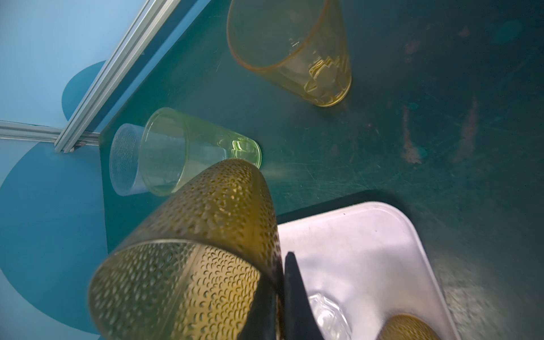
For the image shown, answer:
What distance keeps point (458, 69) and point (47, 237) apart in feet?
2.922

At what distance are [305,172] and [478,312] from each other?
0.197 metres

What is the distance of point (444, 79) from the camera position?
18.9cm

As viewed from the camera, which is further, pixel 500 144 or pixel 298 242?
pixel 298 242

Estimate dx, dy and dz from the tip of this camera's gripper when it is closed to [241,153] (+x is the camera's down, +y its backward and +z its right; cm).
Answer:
(-5.3, -16.1, -4.1)

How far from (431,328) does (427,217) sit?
0.093 m

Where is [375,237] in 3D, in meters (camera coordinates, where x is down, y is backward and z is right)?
(0.083, -0.209, 0.112)

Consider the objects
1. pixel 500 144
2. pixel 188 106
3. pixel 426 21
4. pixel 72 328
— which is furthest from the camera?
pixel 72 328

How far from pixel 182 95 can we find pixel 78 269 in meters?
0.546

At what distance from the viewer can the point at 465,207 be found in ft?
0.578

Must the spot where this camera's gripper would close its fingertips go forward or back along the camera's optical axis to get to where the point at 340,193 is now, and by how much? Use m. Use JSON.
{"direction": "forward", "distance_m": 0.140}

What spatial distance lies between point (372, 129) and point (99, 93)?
1.905 feet

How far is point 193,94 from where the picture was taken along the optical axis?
0.396 metres

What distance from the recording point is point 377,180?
0.214 m

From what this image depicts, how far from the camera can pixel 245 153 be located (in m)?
0.264

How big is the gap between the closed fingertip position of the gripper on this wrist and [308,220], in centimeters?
16.1

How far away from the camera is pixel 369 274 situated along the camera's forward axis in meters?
0.210

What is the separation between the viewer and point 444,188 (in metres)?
0.185

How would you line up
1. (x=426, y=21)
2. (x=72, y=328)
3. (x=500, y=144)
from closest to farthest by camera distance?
(x=500, y=144), (x=426, y=21), (x=72, y=328)

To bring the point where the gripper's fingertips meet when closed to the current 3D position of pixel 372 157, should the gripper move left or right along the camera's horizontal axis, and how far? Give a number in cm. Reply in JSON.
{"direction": "right", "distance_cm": 11.3}

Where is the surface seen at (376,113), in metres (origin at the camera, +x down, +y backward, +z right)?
(-0.045, -0.219, 0.117)

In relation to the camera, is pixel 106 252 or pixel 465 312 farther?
pixel 106 252

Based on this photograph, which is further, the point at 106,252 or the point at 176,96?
the point at 106,252

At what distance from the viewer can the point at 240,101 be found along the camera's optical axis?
0.327m

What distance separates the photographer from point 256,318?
0.060 m

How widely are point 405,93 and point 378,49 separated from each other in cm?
5.8

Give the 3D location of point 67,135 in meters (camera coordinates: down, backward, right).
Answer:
(-0.053, -0.550, -0.593)
